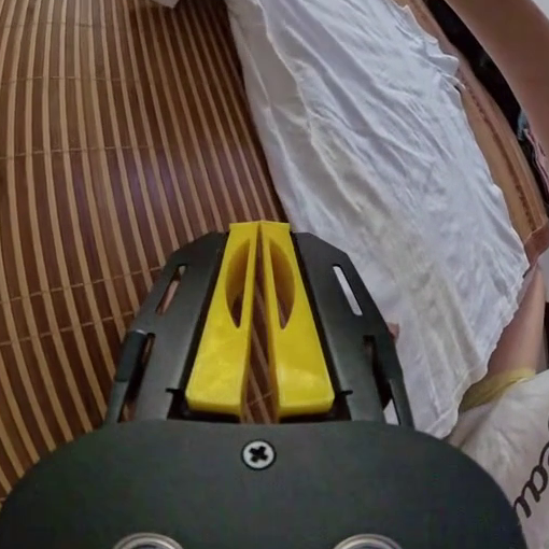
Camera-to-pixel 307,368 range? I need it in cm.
7.5
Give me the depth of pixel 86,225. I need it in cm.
20.0
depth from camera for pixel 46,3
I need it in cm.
17.7
